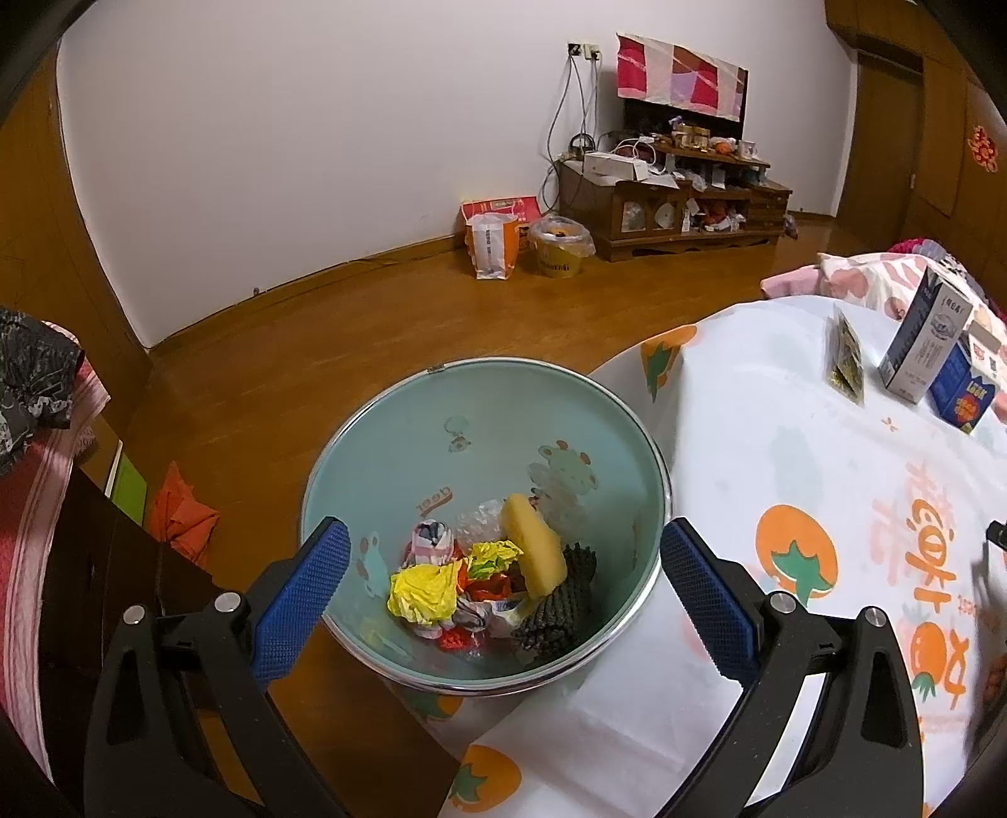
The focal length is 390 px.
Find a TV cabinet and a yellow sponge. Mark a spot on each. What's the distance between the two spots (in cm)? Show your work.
TV cabinet: pixel (674, 202), depth ≈ 154.1 cm
Yellow sponge: pixel (535, 546), depth ≈ 28.9 cm
Offset in the image plane ≈ 137.2 cm
Depth offset = 154.1 − 28.9 = 125.2 cm
Straight-line distance = √(offset in the image plane² + depth offset²) = √(137.2² + 125.2²) = 185.7 cm
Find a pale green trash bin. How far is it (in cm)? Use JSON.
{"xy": [403, 428], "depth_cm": 29.4}
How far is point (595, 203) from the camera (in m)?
1.556
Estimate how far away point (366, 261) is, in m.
1.723
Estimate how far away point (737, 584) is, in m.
0.072
